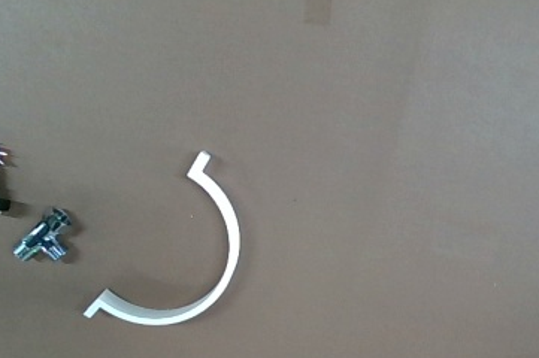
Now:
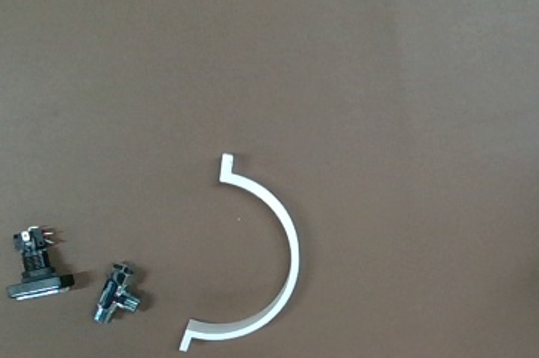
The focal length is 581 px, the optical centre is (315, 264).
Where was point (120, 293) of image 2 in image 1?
[48, 238]
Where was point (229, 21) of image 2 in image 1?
[257, 33]
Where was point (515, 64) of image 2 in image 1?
[497, 184]
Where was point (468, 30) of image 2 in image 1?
[468, 136]
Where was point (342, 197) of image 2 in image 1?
[295, 236]
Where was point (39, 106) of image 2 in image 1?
[45, 31]
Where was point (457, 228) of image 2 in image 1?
[387, 308]
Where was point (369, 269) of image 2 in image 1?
[292, 311]
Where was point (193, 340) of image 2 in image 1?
[100, 310]
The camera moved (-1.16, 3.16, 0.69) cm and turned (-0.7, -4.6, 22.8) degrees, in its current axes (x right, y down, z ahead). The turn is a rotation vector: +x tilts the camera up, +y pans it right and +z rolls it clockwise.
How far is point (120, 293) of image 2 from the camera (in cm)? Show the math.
In image 1: (48, 238)
Lens distortion: small
Corrected for the turn = (48, 238) rotated by (0.7, 4.6, -22.8) degrees = (111, 325)
Parallax in y = 325 - 293 = 32 px
Pixels from centre = 325 - 264 = 61 px
Depth = (focal length · move down - pixels from centre · move ahead) / parallax = (581 · 3.16 - 61 · 0.69) / 32 = (1835.96 - 42.09) / 32 = 1793.87 / 32 = 56.1 cm
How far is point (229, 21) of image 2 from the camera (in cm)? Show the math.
In image 1: (257, 33)
Lens distortion: small
Corrected for the turn = (257, 33) rotated by (0.7, 4.6, -22.8) degrees = (217, 59)
Parallax in y = 59 - 21 = 38 px
Pixels from centre = 59 - 264 = -205 px
Depth = (focal length · move down - pixels from centre · move ahead) / parallax = (581 · 3.16 - (-205) · 0.69) / 38 = (1835.96 - (-141.45)) / 38 = 1977.41 / 38 = 52.0 cm
